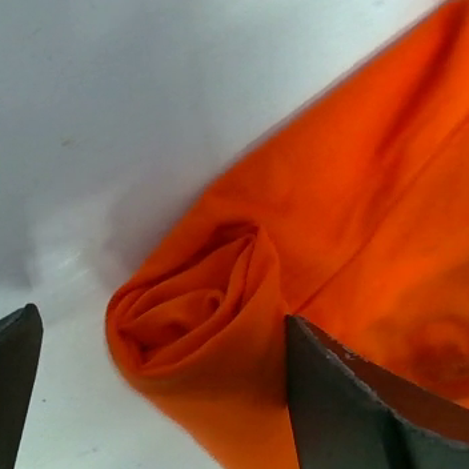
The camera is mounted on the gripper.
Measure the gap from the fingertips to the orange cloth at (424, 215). 11.0 cm
